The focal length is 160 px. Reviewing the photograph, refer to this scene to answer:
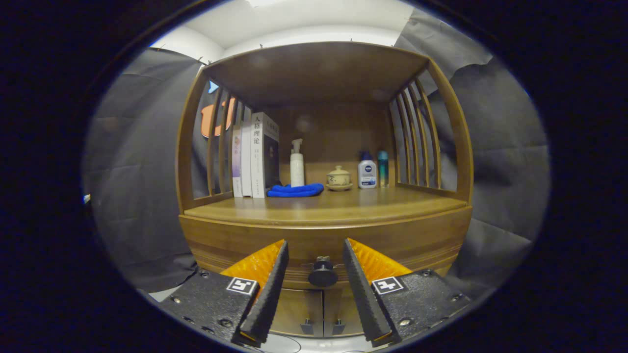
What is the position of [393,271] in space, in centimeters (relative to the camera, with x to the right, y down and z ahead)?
(5.3, 7.5, 8.3)

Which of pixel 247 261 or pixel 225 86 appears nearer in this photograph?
pixel 247 261

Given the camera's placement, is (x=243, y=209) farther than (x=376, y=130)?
No

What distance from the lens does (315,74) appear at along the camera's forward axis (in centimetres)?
36.3

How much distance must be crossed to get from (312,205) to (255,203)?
12.6cm

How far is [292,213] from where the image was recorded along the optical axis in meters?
0.25

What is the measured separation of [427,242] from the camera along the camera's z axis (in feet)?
0.61

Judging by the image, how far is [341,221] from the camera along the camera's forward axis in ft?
0.65

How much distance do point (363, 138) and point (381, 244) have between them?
486 mm

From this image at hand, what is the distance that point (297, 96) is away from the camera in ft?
1.64

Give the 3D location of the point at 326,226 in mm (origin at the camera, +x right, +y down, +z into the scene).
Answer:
(10, 71, 196)

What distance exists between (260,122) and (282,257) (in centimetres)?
39.7

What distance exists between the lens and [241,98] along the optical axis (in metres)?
0.45

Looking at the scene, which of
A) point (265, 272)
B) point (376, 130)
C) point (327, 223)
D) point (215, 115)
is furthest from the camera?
point (376, 130)

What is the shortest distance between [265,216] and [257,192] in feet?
0.69

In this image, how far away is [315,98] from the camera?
20.77 inches

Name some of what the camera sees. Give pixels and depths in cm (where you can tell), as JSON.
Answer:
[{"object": "counter", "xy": [383, 208]}, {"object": "drawer", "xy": [230, 240], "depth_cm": 19.7}, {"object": "blue cloth", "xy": [295, 189]}, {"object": "lidded cup", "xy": [339, 177], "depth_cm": 50.7}, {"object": "pump bottle", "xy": [297, 164], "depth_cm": 50.9}]

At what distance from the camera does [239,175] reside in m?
0.41
